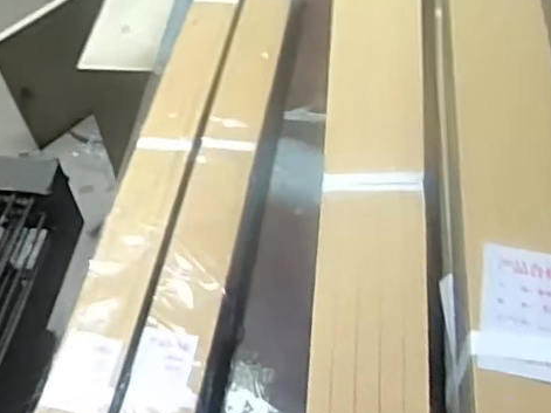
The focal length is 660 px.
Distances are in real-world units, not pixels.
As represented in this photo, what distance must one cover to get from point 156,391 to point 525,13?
611 millimetres

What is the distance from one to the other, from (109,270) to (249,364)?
0.243 m

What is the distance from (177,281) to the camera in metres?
0.922

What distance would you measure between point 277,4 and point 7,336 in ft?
2.728

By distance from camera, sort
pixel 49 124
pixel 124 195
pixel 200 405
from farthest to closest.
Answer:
pixel 49 124 > pixel 124 195 > pixel 200 405

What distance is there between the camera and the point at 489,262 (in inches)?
20.01

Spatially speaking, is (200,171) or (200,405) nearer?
(200,405)

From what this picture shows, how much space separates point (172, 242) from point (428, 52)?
45.6 centimetres

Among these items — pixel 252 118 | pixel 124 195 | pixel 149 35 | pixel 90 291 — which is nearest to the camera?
pixel 90 291

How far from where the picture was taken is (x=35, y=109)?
1.618 metres

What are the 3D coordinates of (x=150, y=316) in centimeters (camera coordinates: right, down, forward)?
(-17.1, 15.1, 89.2)

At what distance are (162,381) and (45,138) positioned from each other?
102.1cm

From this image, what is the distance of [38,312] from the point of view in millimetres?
1228

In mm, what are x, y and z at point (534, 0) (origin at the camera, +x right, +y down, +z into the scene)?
(262, -209, 682)

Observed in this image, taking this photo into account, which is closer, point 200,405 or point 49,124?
point 200,405

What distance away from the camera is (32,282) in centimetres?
122.6

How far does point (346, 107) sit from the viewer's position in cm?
65.6

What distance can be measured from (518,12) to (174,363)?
1.893ft

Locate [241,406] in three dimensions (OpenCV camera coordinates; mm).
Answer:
(-45, 268, 876)

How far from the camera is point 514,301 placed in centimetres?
48.7

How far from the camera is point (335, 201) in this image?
0.606m

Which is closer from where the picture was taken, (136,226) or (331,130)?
(331,130)

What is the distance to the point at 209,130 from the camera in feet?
3.690
